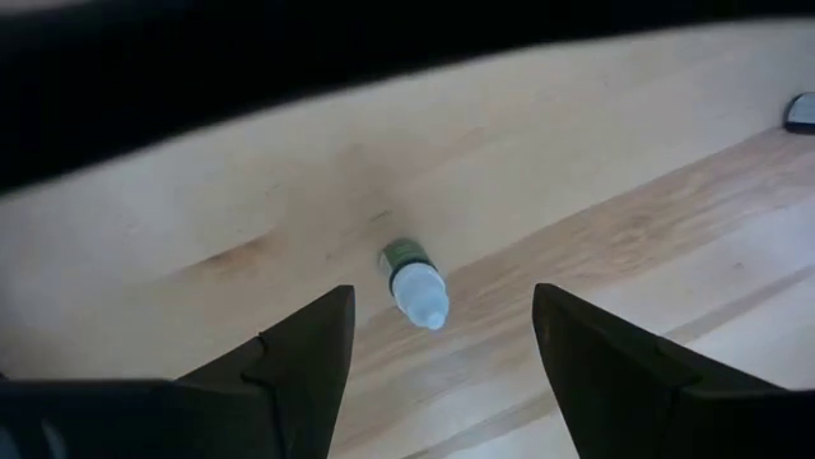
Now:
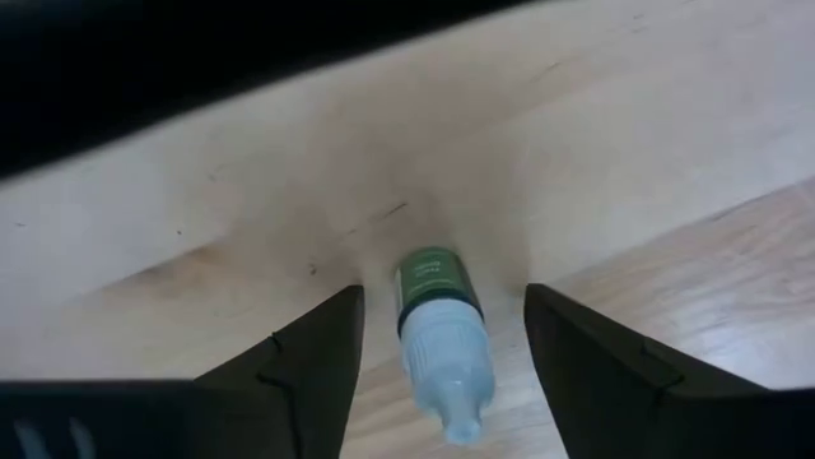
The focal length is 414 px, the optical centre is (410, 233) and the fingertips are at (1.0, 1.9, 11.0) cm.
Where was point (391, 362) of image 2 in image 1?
[385, 312]
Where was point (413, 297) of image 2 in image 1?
[398, 263]
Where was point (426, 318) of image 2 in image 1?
[407, 275]
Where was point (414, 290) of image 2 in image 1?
[398, 260]
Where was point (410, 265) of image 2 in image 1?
[392, 248]
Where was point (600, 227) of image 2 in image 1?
[512, 220]
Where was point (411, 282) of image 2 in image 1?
[395, 256]
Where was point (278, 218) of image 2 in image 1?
[307, 221]
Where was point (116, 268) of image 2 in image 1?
[190, 254]
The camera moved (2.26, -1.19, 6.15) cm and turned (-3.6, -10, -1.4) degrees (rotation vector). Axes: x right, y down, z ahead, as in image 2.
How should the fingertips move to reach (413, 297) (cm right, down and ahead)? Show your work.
Same point in image 1: (398, 263)
Lens distortion: small
Corrected for the turn = (398, 263) rotated by (3.6, 10, 1.4) degrees = (470, 238)
Shift in y = 238 - 297 = -59 px
Pixels from centre = 238 - 233 = 5 px
Depth = (focal length * move down - pixels from centre * move ahead) / shift = (414 * (-1.19) - 5 * 6.15) / (-59) = (-492.66 - 30.75) / (-59) = -523.41 / (-59) = 8.9 cm
Right of the camera = (x - centre x) * depth / focal length = (413 - 410) * 8.9 / 414 = 0.1 cm
Down from the camera = (y - centre y) * depth / focal length = (297 - 233) * 8.9 / 414 = 1.4 cm
From the fingertips = (right, down, depth) - fingertips = (0.1, 1.4, 8.9) - (1.0, 1.9, 11.0) = (-0.9, -0.5, -2.1) cm
If I closed now, would that point be between the fingertips? maybe
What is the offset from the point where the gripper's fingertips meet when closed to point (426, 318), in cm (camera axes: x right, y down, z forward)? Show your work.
Same point in image 1: (407, 275)
Lens distortion: small
Corrected for the turn = (407, 275) rotated by (3.6, 10, 1.4) degrees = (479, 250)
Shift in y = 250 - 318 = -68 px
Pixels from centre = 250 - 233 = 17 px
Depth = (focal length * move down - pixels from centre * move ahead) / shift = (414 * (-1.19) - 17 * 6.15) / (-68) = (-492.66 - 104.55) / (-68) = -597.21 / (-68) = 8.8 cm
Right of the camera = (x - centre x) * depth / focal length = (426 - 410) * 8.8 / 414 = 0.3 cm
Down from the camera = (y - centre y) * depth / focal length = (318 - 233) * 8.8 / 414 = 1.8 cm
From the fingertips = (right, down, depth) - fingertips = (0.3, 1.8, 8.8) - (1.0, 1.9, 11.0) = (-0.7, -0.1, -2.2) cm
If I closed now, would that point be between the fingertips? yes
